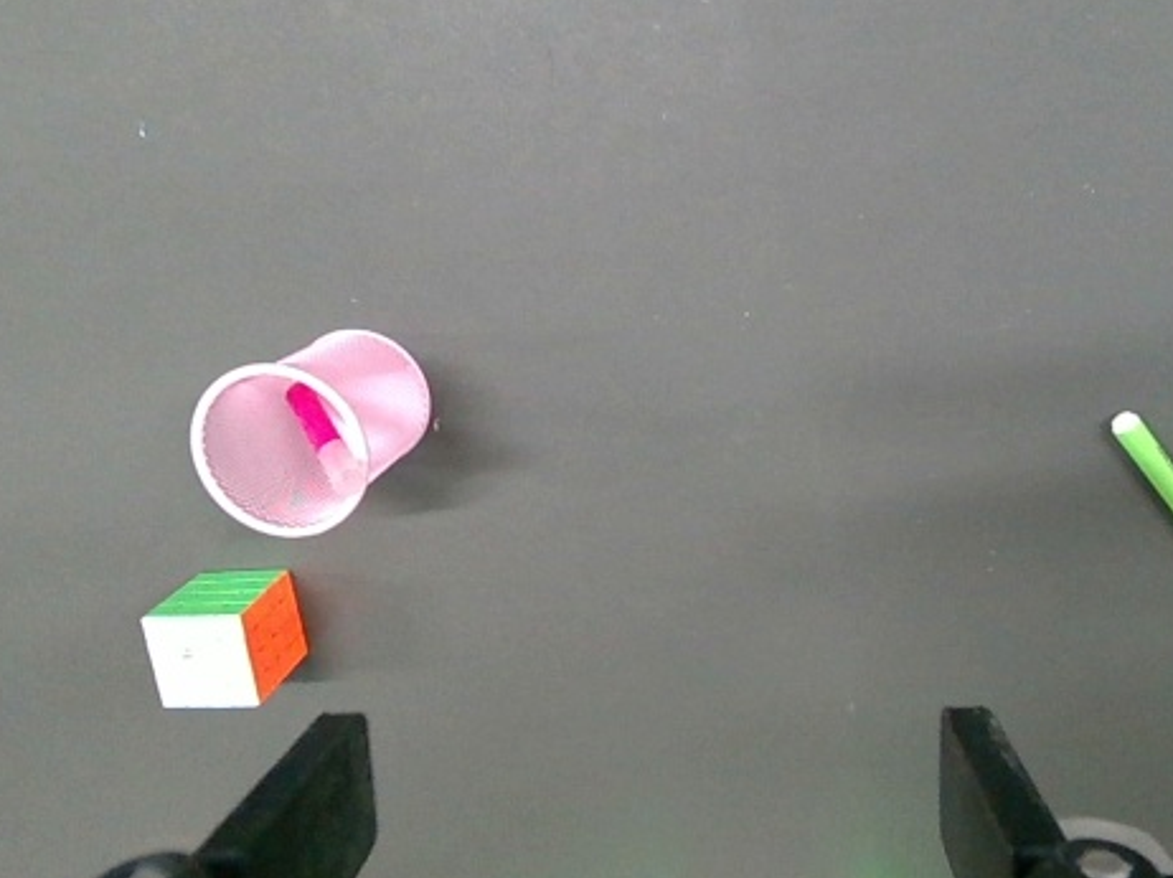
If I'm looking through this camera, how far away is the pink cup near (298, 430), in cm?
about 55.8cm

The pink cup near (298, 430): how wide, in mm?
about 83mm

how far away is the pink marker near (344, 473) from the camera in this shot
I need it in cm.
about 52.4cm

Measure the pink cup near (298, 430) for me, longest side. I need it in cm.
about 12.4cm

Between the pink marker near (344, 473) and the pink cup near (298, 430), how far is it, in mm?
about 56mm

